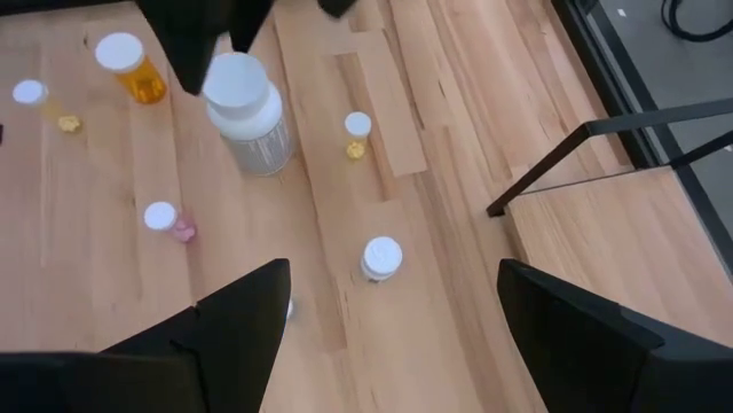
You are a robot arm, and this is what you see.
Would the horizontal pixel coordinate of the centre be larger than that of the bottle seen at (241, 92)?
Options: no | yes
yes
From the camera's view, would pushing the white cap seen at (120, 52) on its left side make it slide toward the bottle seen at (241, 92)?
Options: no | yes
yes
